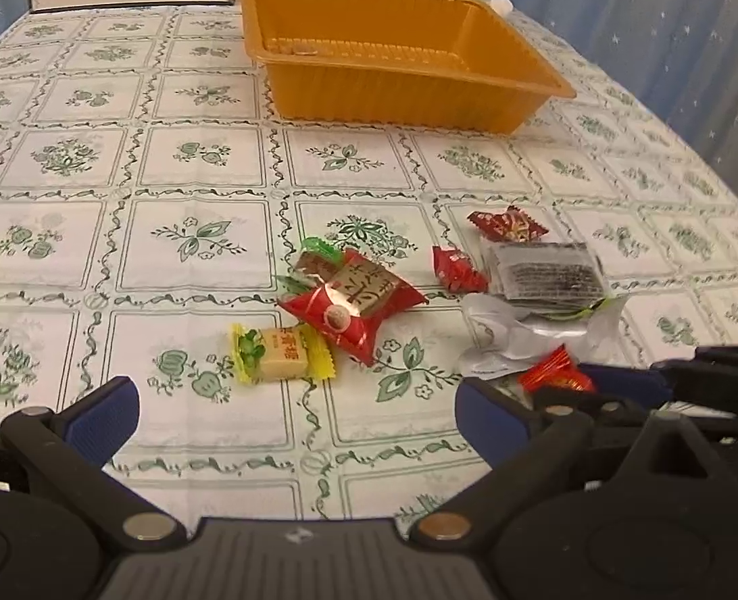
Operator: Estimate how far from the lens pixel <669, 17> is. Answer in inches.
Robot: 31.2in.
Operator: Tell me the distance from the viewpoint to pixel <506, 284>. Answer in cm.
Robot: 26.9cm.
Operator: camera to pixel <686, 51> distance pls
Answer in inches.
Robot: 34.1in.
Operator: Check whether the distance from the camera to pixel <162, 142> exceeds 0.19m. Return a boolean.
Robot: True
